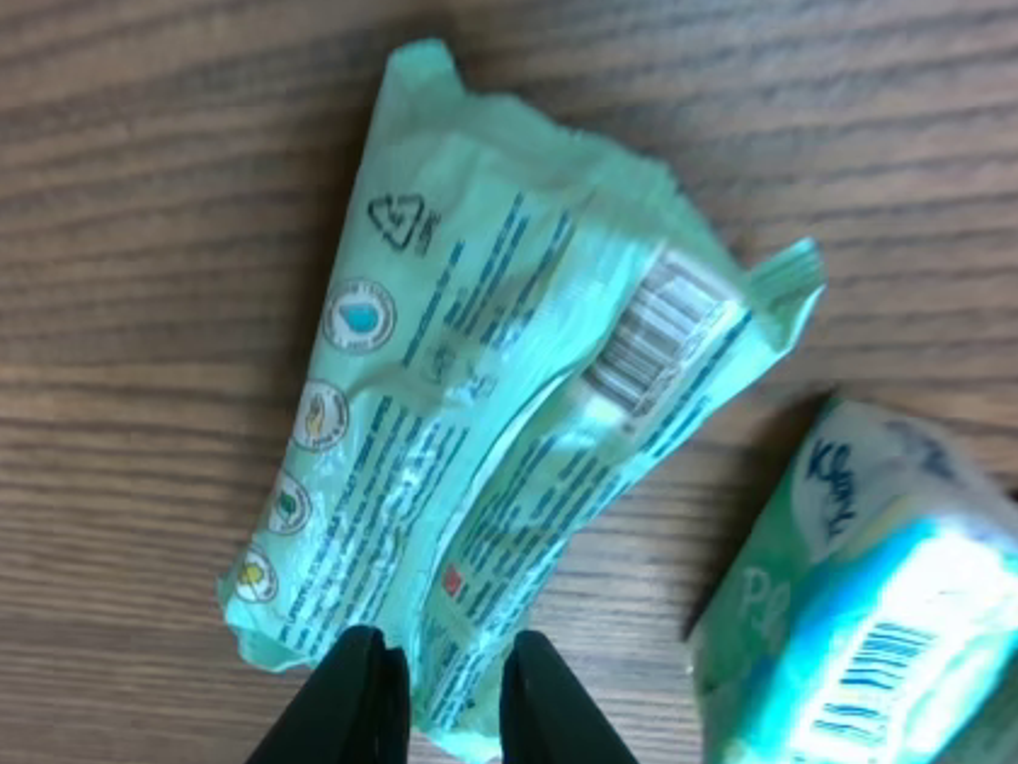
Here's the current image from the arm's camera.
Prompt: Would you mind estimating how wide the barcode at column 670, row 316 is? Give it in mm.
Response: 13 millimetres

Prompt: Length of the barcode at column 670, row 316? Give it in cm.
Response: 2.4 centimetres

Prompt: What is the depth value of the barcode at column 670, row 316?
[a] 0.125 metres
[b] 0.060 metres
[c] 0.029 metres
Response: [a]

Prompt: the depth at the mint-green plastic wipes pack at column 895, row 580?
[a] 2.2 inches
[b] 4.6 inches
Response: [b]

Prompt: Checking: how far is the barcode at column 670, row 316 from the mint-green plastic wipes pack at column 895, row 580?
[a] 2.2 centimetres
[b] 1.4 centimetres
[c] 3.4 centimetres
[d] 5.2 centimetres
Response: [d]

